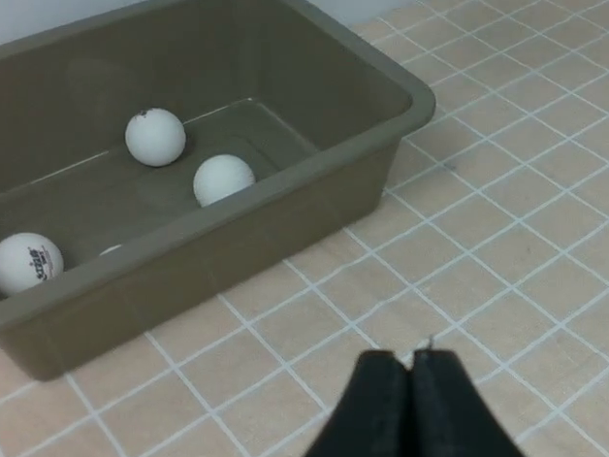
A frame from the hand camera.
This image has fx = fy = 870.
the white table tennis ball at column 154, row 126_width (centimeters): 4.1
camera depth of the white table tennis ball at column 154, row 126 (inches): 24.1
